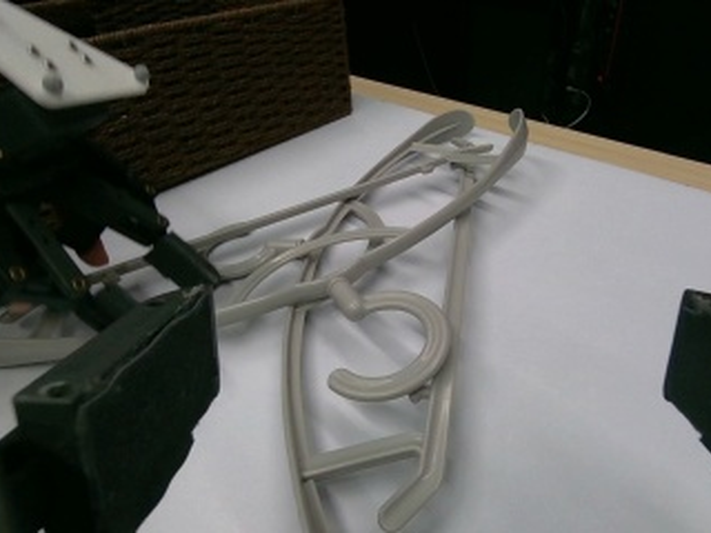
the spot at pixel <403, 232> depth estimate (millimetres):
322
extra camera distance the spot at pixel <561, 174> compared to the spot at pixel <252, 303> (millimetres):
110
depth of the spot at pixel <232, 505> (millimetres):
202
